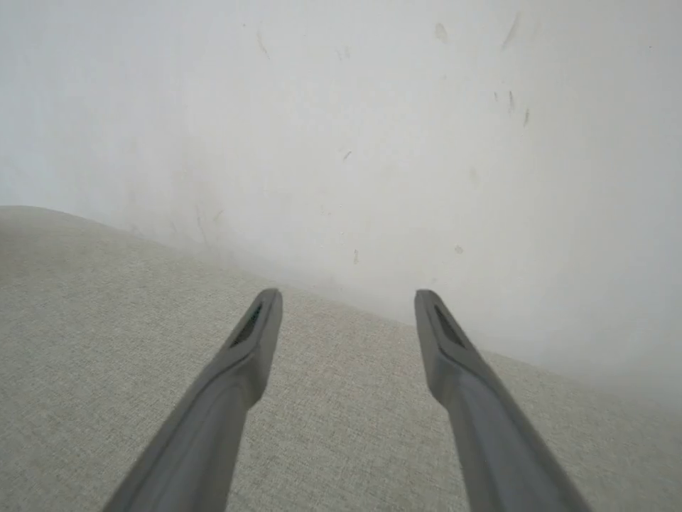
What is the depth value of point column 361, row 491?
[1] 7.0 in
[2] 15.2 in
[1] 7.0 in
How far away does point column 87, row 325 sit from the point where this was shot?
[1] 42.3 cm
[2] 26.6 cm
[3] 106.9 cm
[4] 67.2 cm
[2] 26.6 cm
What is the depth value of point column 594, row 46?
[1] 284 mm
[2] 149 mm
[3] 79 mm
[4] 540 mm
[1] 284 mm
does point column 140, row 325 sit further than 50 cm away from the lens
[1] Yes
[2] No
[2] No
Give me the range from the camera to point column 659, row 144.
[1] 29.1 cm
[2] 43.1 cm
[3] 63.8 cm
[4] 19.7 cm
[1] 29.1 cm
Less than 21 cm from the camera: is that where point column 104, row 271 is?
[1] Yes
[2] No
[2] No
